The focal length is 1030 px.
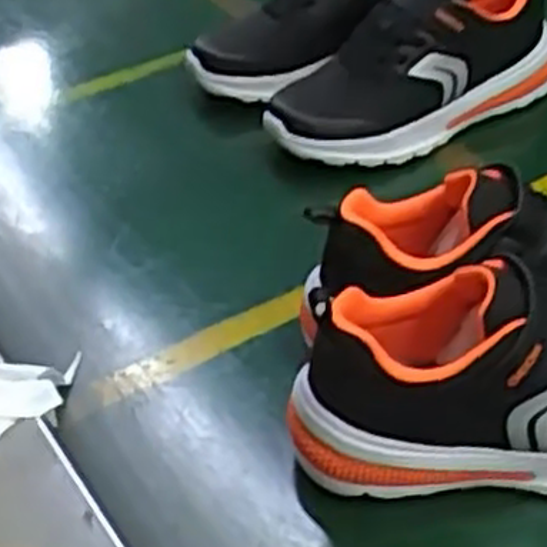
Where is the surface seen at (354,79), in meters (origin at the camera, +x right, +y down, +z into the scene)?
(0.065, -0.154, 0.836)

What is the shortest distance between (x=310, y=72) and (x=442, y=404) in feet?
1.429

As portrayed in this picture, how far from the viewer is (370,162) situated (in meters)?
0.817

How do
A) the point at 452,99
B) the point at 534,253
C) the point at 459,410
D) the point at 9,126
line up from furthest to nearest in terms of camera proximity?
the point at 9,126 → the point at 452,99 → the point at 534,253 → the point at 459,410

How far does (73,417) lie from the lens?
624 mm

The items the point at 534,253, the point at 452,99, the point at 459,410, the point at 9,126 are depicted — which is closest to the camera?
the point at 459,410

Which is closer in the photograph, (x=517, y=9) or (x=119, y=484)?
(x=119, y=484)

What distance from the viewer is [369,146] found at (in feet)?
2.670

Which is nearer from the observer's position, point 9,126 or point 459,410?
point 459,410

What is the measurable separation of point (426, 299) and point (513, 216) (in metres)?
0.071

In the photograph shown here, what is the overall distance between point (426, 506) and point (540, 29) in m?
0.471

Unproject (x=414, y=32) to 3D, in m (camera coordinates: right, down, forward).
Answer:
(0.110, -0.187, 0.822)

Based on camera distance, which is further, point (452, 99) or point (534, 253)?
point (452, 99)

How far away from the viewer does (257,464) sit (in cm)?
60.3

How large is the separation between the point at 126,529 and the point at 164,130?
0.439 m

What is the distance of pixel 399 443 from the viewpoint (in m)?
0.542

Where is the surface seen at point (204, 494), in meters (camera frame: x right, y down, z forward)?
(-0.040, 0.128, 0.586)

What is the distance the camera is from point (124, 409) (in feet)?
2.119

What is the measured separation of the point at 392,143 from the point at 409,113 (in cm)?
2.9

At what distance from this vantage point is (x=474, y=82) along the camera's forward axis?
0.845 meters

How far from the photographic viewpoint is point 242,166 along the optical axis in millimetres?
874

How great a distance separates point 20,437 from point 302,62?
0.449m

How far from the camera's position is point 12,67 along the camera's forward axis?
103.6 centimetres
